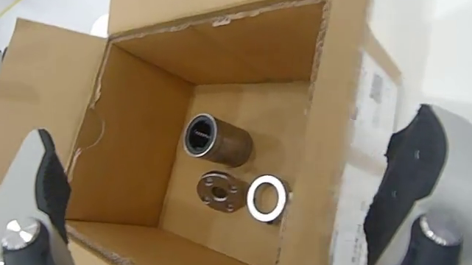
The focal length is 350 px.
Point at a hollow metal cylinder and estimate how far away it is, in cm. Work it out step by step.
Position in the image: (213, 140)
Endpoints: (185, 130), (251, 152)
Size in pixels = sqrt((251 - 185)^2 + (152 - 130)^2) = 70 px
Actual size ≈ 8.5 cm
Depth = focal length * actual size / size in pixels = 350 * 8.5 / 70 = 42.5 cm
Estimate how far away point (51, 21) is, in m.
3.100
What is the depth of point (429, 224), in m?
0.069
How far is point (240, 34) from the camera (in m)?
0.336
